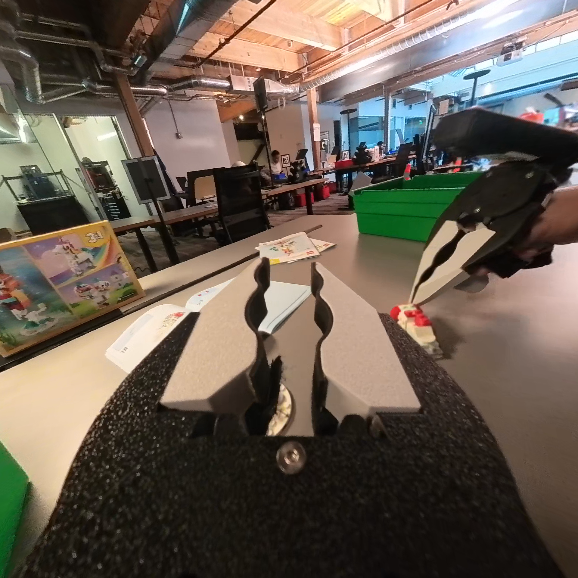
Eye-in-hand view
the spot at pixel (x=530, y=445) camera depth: 15 centimeters
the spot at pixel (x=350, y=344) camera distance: 8 centimeters
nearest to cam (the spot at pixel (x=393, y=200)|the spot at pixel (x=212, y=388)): the spot at pixel (x=212, y=388)
